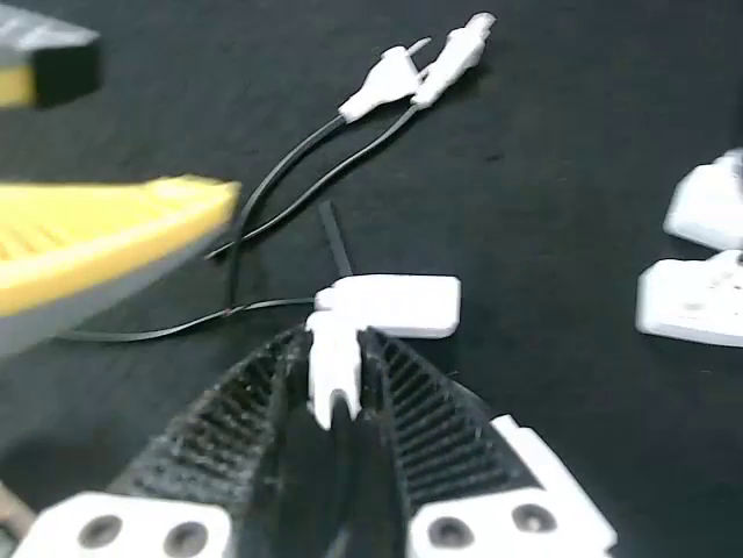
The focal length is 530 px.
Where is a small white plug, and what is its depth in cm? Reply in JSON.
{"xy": [392, 80], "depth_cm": 26.3}
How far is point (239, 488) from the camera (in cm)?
8.3
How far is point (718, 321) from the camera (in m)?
0.217
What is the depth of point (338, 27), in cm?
28.6
